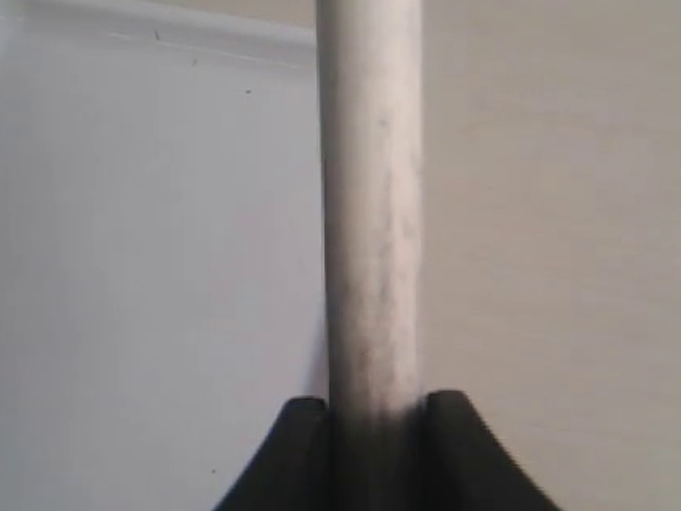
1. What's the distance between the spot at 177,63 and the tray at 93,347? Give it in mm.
About 118 mm.
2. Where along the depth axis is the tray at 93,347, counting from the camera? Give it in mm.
Close to 299 mm.
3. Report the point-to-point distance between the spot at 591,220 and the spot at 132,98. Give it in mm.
The distance is about 187 mm.
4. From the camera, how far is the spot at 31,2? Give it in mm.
I'd estimate 341 mm.
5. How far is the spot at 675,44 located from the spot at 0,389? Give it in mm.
About 286 mm.
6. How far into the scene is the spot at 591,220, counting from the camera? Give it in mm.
I'd estimate 290 mm.
